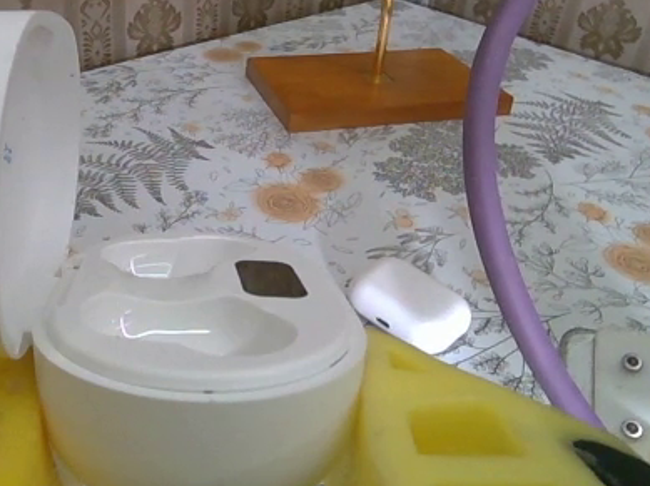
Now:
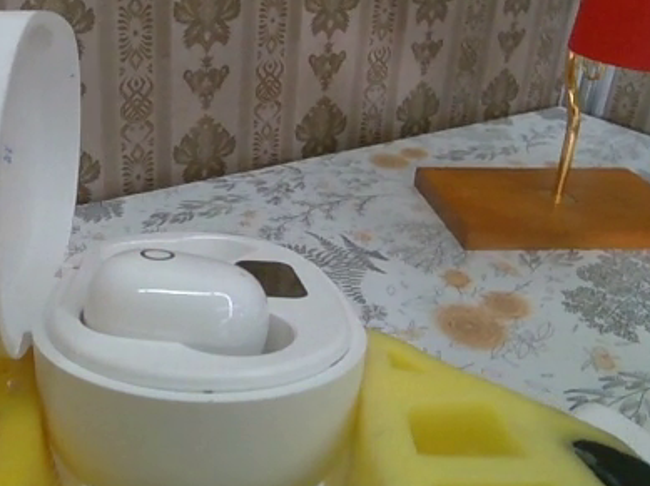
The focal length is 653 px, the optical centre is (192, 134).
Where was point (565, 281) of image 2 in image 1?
[378, 153]
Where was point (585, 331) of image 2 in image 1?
[390, 196]
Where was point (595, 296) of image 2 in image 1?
[403, 164]
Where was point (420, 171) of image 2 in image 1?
[251, 62]
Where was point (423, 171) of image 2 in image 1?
[254, 62]
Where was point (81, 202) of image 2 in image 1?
out of view
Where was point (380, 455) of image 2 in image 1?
on the gripper
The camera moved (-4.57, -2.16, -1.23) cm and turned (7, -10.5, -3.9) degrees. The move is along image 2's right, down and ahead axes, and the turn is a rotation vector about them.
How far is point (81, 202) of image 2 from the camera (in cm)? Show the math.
In image 1: out of view, so can't triangulate
Depth ≈ 59.2 cm
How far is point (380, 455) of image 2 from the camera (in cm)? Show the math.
In image 1: it moves with the camera, so can't triangulate
Depth ≈ 6.0 cm
